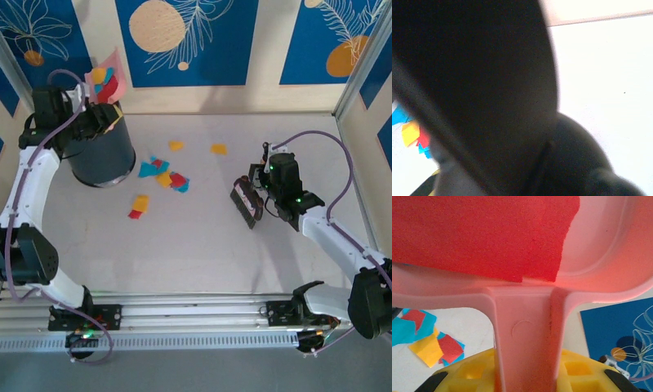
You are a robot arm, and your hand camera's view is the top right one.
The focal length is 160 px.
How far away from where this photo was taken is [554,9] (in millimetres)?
422

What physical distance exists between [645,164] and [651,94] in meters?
0.126

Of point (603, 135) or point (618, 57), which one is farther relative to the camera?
point (618, 57)

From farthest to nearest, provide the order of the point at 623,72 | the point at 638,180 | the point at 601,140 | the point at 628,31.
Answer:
1. the point at 628,31
2. the point at 623,72
3. the point at 601,140
4. the point at 638,180

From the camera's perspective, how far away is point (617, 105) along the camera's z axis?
0.285 meters

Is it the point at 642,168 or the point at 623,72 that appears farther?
the point at 623,72

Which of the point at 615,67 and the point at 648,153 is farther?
the point at 615,67

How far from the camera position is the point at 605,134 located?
0.263 metres

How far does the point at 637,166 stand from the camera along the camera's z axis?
0.756 ft

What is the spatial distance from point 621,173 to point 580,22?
0.375 metres

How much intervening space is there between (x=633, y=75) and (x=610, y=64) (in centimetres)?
4.7

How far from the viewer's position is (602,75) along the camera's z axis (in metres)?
0.325

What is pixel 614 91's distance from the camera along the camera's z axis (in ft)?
0.987

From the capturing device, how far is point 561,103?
31.0cm

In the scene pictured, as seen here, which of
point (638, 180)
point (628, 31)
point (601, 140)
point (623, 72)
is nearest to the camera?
point (638, 180)

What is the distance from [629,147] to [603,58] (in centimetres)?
19.4

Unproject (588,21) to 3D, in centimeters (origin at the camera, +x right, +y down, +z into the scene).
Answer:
(18.5, -21.1, 43.7)

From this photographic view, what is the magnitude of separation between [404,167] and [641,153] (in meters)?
0.415

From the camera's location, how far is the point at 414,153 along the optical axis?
0.318m

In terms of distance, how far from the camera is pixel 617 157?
0.242 m

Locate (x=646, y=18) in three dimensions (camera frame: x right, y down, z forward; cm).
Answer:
(30.4, -19.4, 38.7)

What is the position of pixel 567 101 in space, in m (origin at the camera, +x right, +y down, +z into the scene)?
(0.089, 0.007, 0.310)

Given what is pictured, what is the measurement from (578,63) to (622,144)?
0.187 metres
